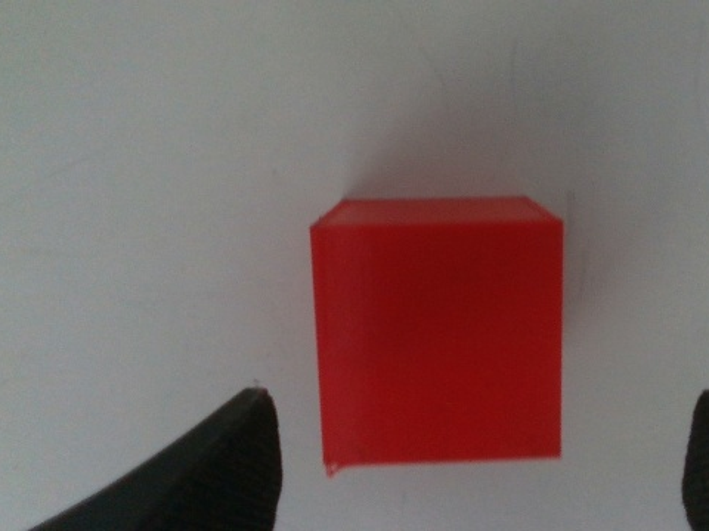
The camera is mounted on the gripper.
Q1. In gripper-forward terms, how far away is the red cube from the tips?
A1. 0.014 meters

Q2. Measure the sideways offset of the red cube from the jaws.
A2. 0.007 meters left

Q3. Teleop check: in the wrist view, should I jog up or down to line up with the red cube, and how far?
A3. 0.015 meters up

